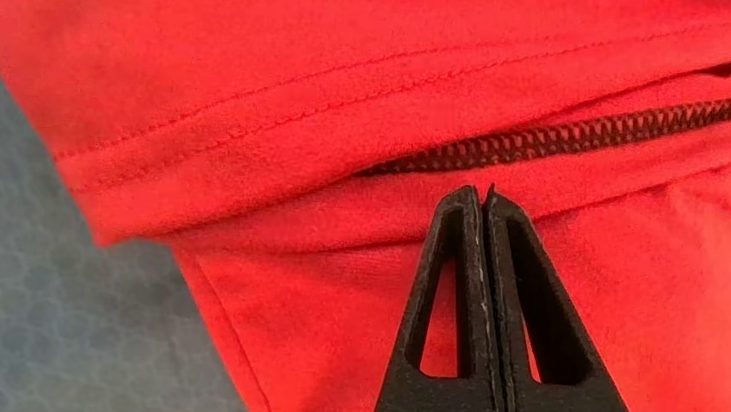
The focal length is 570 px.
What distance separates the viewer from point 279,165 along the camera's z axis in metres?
0.126

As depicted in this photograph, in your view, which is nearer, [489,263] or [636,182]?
[489,263]

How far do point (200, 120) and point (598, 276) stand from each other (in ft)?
0.352

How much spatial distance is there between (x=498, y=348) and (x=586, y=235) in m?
0.071

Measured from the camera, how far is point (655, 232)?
0.480 ft

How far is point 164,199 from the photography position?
12.7 centimetres

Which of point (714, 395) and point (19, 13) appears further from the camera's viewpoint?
point (714, 395)

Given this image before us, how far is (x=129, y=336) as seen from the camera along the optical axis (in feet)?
0.469

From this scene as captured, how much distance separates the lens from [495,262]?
0.332ft

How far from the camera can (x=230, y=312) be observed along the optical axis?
139 mm

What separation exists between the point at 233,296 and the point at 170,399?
3.3 cm

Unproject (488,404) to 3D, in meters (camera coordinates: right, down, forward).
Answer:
(0.018, 0.029, 0.079)

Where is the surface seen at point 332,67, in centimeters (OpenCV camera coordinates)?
(-0.7, -3.1, 12.8)

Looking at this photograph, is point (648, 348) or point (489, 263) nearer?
point (489, 263)

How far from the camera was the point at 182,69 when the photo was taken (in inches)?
4.93

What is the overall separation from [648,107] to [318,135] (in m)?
0.086

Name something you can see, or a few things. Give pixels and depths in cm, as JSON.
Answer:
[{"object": "hemmed sleeve", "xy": [161, 79], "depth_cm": 12.5}, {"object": "red cloth", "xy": [654, 296], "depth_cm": 14.8}]

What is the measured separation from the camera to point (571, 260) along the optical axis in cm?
14.6
